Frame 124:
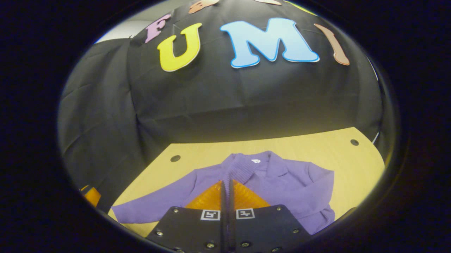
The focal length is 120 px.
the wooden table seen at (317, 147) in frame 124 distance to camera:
0.328 metres.
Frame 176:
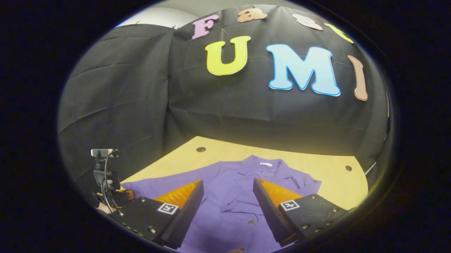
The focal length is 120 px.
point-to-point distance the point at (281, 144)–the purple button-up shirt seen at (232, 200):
0.418 metres.
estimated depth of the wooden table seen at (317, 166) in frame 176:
0.380 metres.
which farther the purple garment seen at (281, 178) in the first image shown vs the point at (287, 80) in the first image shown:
The point at (287, 80) in the first image shown.
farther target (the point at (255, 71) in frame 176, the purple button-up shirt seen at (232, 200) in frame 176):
The point at (255, 71) in frame 176.
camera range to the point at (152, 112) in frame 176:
0.784 metres.
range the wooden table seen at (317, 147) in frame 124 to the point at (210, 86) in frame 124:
0.523 metres.
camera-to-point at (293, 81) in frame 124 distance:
0.337 metres.
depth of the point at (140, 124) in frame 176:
0.707 metres.
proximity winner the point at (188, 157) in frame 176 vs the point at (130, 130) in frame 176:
The point at (188, 157) in frame 176.
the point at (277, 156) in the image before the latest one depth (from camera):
0.344 metres.
